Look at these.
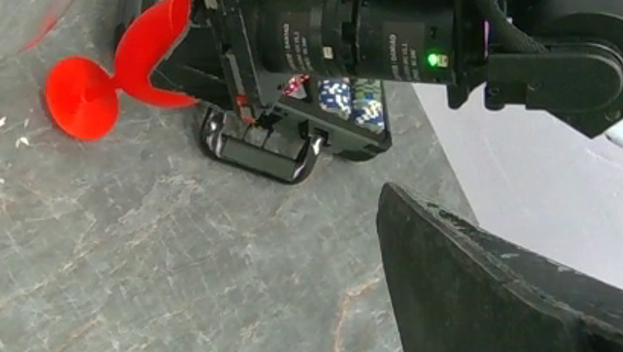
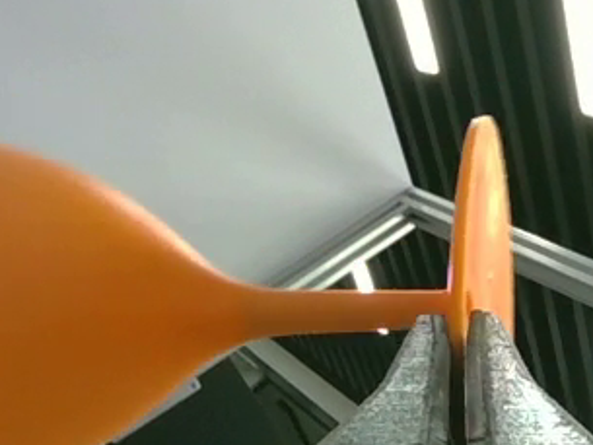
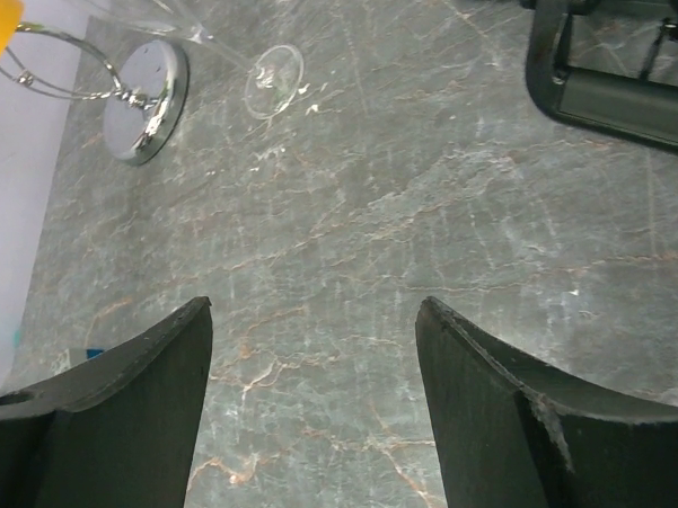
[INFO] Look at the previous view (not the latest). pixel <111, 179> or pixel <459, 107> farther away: pixel <459, 107>
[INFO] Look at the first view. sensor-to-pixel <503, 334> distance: 9.9 cm
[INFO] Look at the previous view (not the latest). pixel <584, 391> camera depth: 290.9 cm
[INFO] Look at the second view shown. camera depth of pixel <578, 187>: 231.4 cm
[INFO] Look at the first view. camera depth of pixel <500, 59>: 30.5 cm
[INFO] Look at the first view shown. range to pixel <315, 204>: 72.1 cm
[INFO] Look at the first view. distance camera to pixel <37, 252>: 48.8 cm
